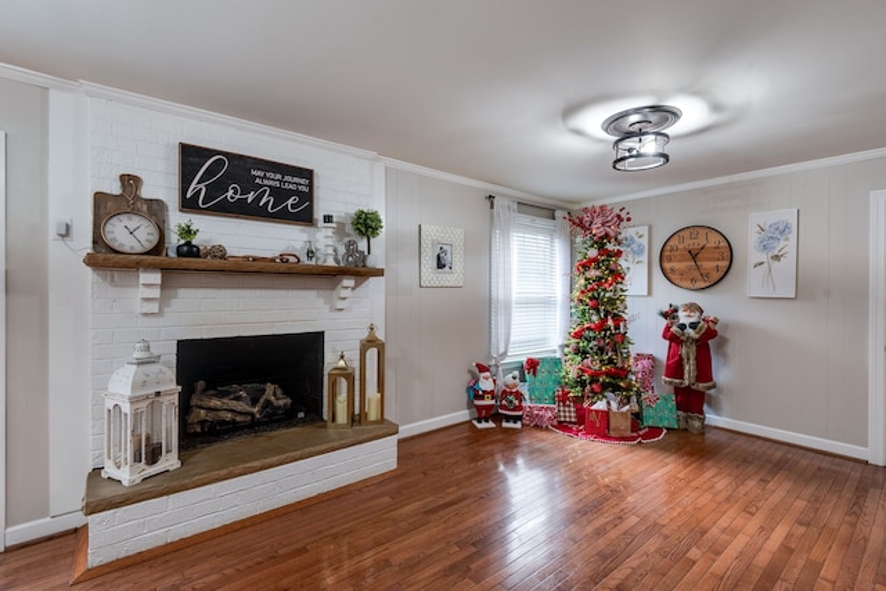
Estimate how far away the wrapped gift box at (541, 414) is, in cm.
410.9
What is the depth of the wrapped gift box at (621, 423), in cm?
378.1
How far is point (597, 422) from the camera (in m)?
3.788
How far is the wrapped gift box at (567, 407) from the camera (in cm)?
409.0
